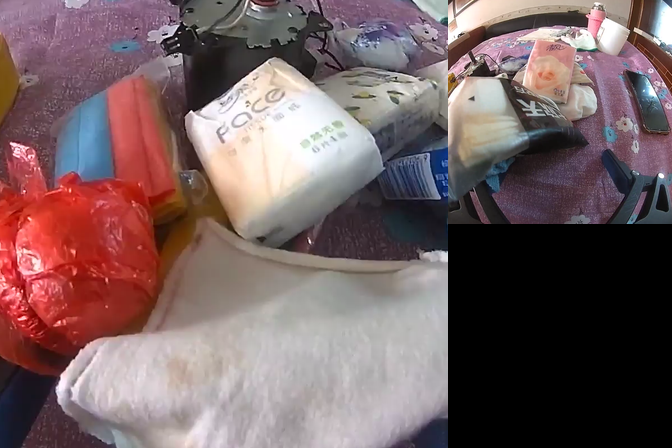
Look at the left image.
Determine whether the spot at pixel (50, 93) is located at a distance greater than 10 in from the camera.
no
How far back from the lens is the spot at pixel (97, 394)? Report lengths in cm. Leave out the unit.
6
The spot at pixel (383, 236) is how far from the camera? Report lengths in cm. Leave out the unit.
13
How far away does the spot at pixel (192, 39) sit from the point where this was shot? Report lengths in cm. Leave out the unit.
13
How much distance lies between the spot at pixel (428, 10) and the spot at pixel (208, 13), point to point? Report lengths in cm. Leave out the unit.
27
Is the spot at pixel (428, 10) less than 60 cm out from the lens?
yes
